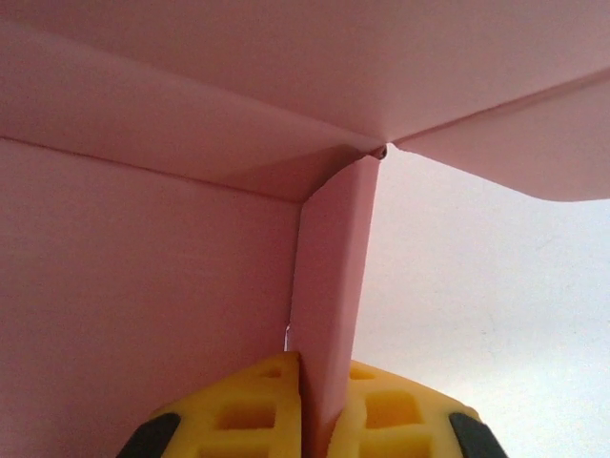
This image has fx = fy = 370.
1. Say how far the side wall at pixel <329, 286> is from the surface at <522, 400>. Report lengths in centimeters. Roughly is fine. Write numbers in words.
fourteen centimetres
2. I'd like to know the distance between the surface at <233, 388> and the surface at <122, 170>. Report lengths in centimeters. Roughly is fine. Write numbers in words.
six centimetres
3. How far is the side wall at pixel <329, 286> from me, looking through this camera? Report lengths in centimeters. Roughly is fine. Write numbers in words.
seven centimetres
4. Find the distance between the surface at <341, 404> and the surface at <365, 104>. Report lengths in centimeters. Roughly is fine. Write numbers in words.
five centimetres
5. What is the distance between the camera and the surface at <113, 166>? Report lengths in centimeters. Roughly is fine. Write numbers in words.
nine centimetres
